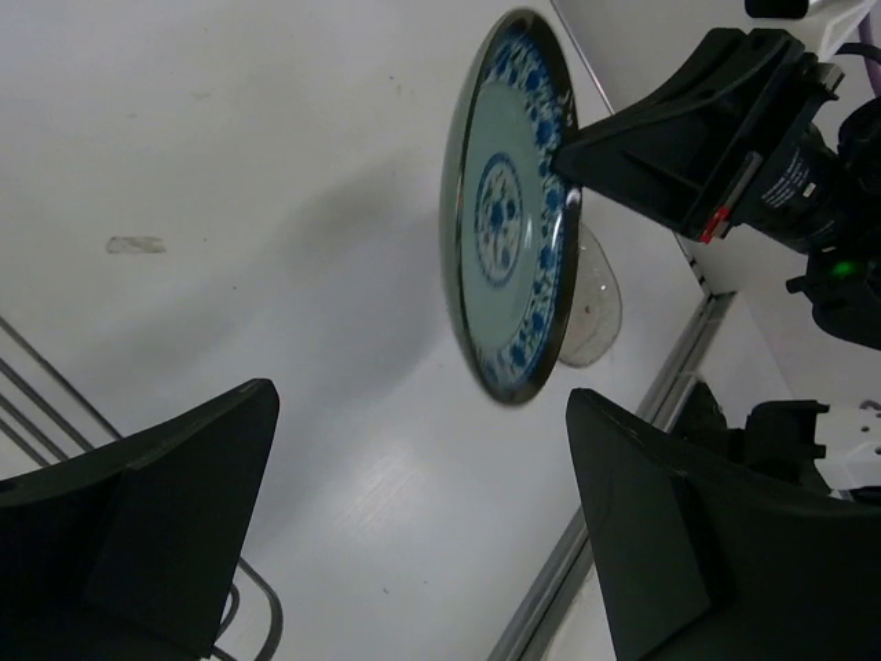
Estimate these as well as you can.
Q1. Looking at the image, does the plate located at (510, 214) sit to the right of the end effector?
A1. Yes

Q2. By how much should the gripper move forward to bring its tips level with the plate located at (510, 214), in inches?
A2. 4.4 inches

